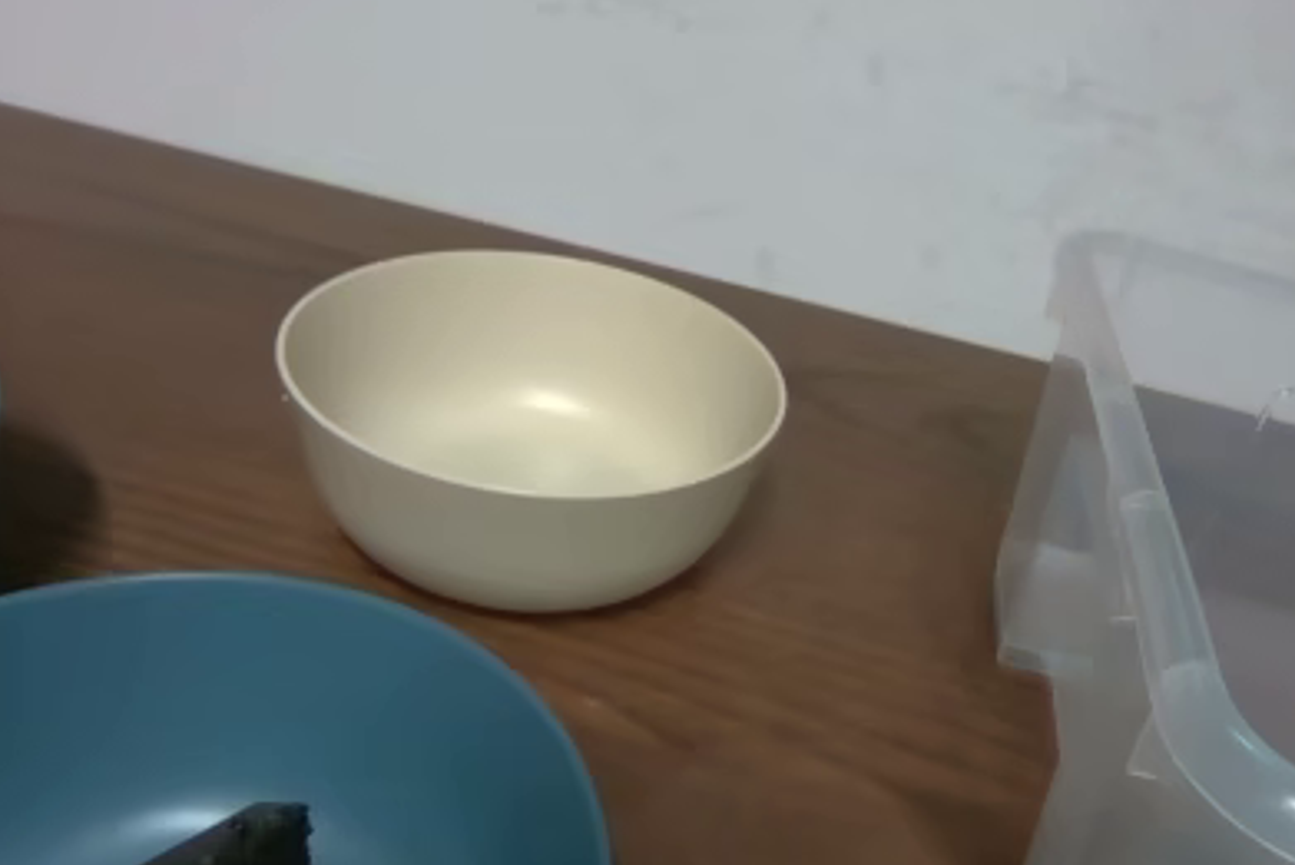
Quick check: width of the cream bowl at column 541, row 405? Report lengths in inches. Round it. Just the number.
6
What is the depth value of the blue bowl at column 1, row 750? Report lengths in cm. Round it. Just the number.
23
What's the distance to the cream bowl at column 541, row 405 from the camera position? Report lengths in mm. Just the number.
447
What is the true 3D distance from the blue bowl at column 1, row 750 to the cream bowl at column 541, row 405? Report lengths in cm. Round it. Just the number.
24
